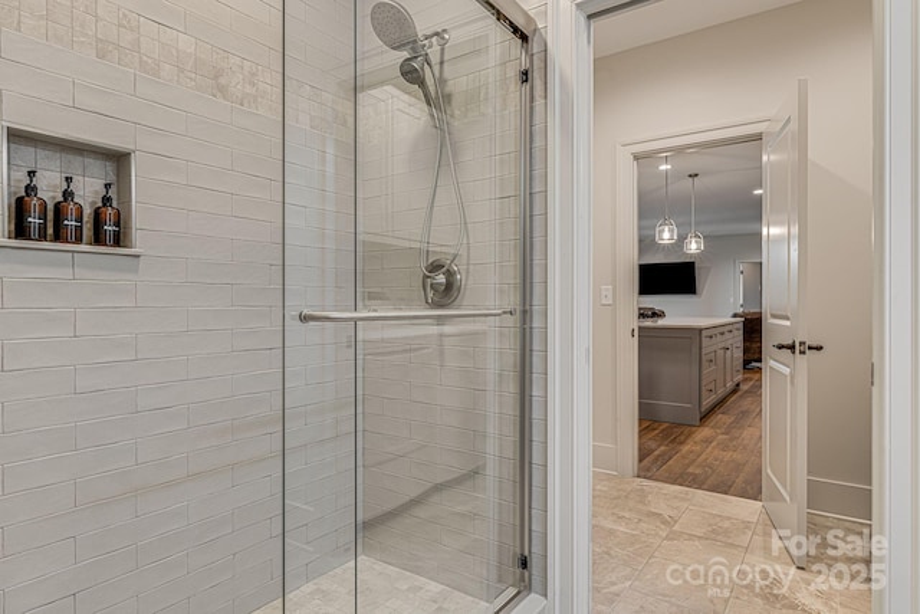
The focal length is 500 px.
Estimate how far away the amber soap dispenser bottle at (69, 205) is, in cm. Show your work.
Edge pixels: (68, 175), (68, 243)
Actual span ≈ 19.1 cm
Span in pixels = 243 − 175 = 68 px
Depth = focal length × actual span / span in pixels = 500 × 19.1 / 68 = 140.4 cm
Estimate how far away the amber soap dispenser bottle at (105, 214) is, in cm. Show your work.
Edge pixels: (107, 182), (106, 246)
Actual span ≈ 19.0 cm
Span in pixels = √((107 − 106)² + (246 − 182)²) = 64 px
Depth = focal length × actual span / span in pixels = 500 × 19.0 / 64 = 148.4 cm
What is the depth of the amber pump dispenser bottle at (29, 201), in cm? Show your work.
Edge pixels: (30, 169), (30, 240)
Actual span ≈ 18.9 cm
Span in pixels = 240 − 169 = 71 px
Depth = focal length × actual span / span in pixels = 500 × 18.9 / 71 = 133.1 cm
